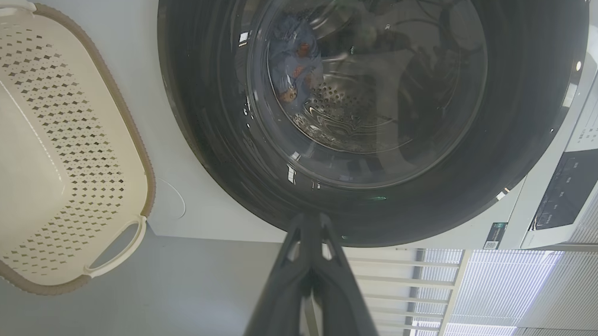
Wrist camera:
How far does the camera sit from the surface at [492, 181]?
approx. 13.7 in
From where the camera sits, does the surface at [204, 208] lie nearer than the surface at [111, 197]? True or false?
false
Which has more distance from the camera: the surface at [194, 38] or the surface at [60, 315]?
the surface at [60, 315]
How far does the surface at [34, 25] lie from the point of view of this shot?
approx. 11.9 in
